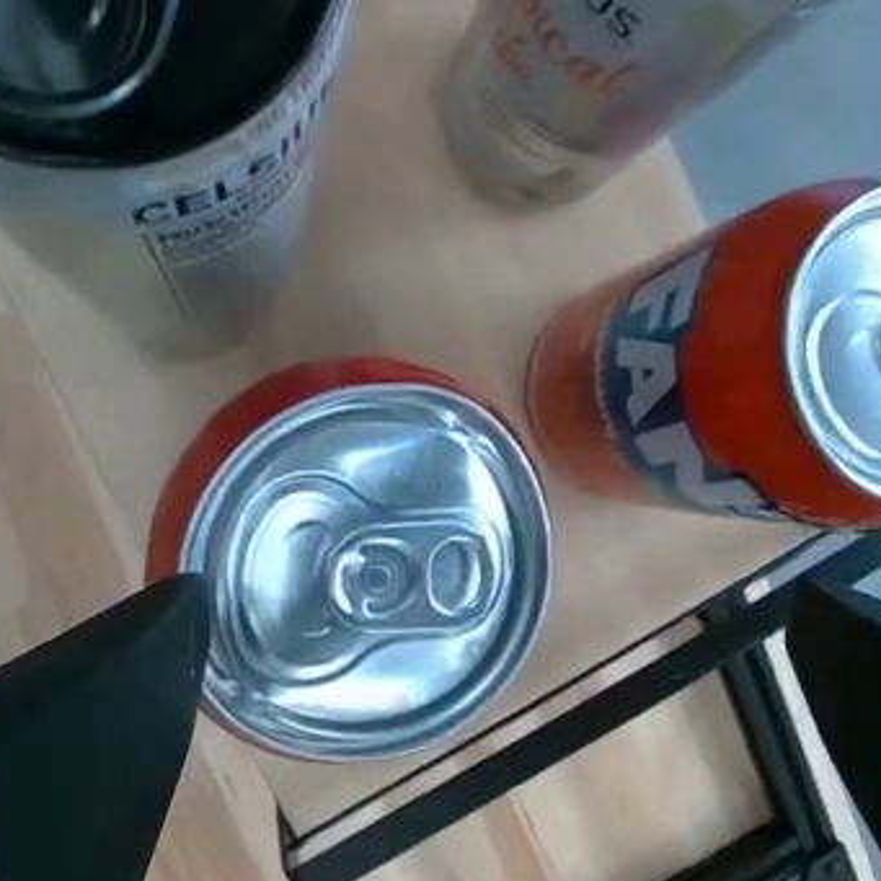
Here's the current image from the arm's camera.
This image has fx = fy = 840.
1. Once the photo is flipped top to bottom, which side of the frame holds the carried can at 804,373, left or right?
A. left
B. right
B.
2. Suppose the photo is turned upside down. Does the carried can at 804,373 end up nearer the top than the silver can at 582,73?
A. no
B. yes
B.
3. Scanning the image left to right, which of the silver can at 582,73 or the carried can at 804,373 would the arm reach last?
A. the carried can
B. the silver can
A.
4. Which side of the silver can at 582,73 would you tap to send it away from the middle of the picture, left or right?
A. left
B. right
A.
